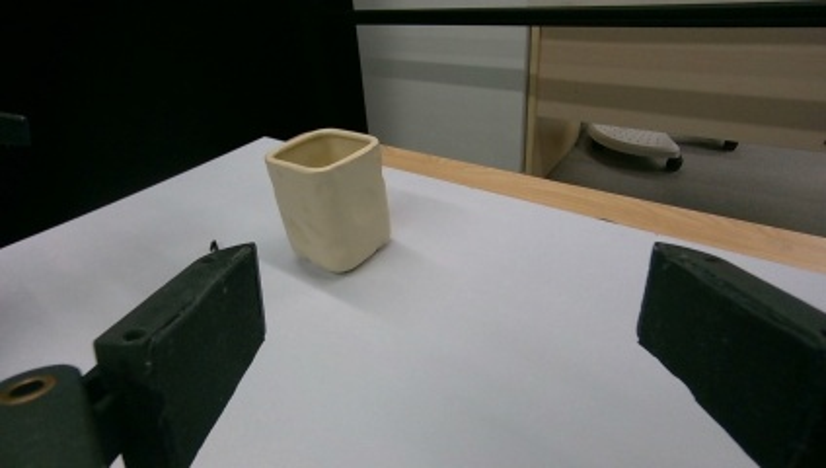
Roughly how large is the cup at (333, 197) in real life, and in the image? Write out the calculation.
Real size ~ 13.5 cm
Edges: (316, 130), (351, 268)
Size in the image = sqrt((351 - 316)**2 + (268 - 130)**2) = 142 px
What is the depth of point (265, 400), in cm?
28.4
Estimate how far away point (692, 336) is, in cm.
8.0
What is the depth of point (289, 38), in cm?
135.0
